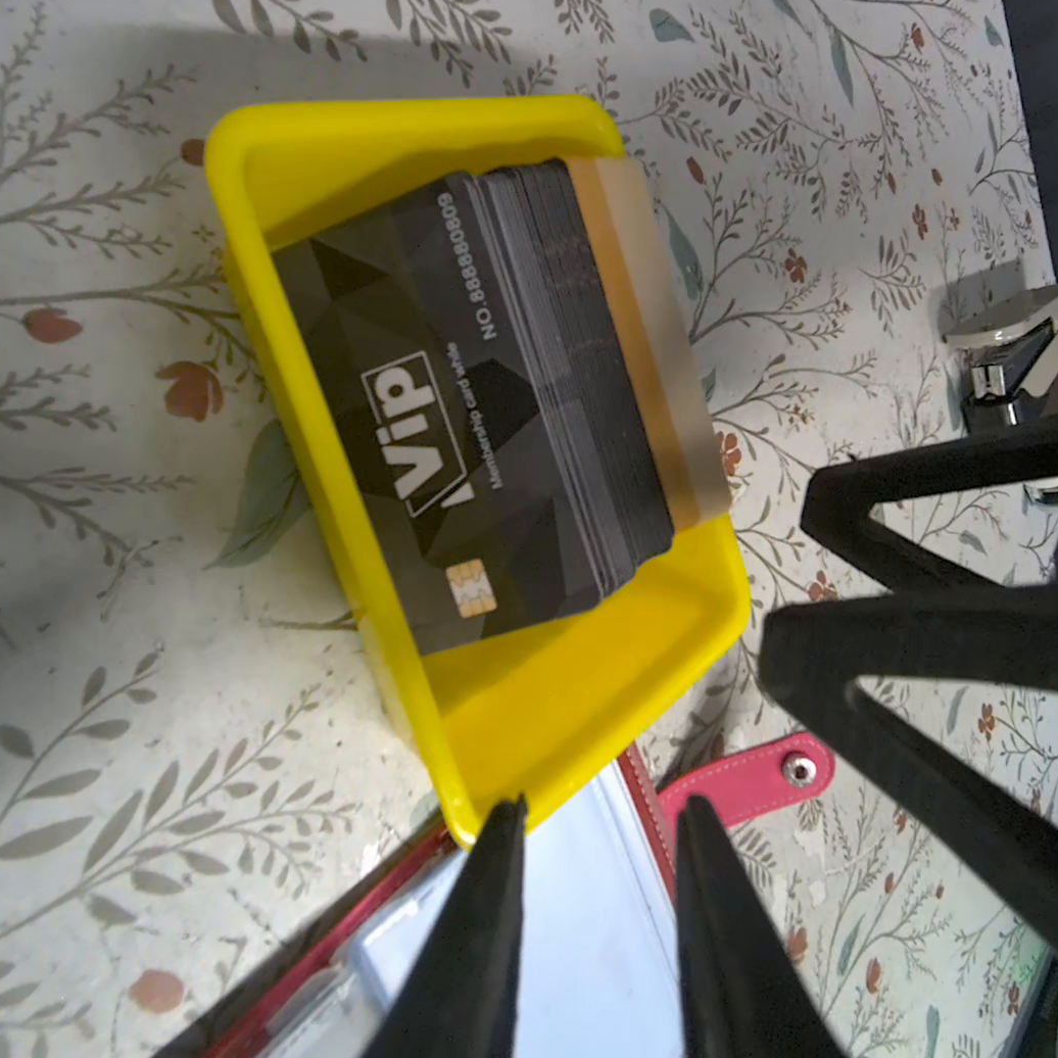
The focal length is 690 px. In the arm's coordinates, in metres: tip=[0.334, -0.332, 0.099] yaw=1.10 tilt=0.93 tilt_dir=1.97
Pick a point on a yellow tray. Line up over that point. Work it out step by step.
Yellow tray: at (307, 166)
Going straight down, the gripper lands at: (458, 779)
Offset right in the image ~ -0.032 m
Offset up in the image ~ 0.101 m
Image right, in the arm's axes = (cos(yaw), sin(yaw)) = (cos(1.10), sin(1.10)) = (0.454, 0.891)
Image up, in the arm's axes = (-sin(yaw), cos(yaw)) = (-0.891, 0.454)
Move = offset right * image right + offset up * image up = -0.032 * (0.454, 0.891) + 0.101 * (-0.891, 0.454) = (-0.105, 0.017) m
New position = tip + move = (0.334, -0.332) + (-0.105, 0.017) = (0.229, -0.315) m
Length of the move = sqrt((-0.105)**2 + 0.017**2) = 0.106 m
Lined up before the move (within 0.02 m)? 0.106 >= 0.02, so no
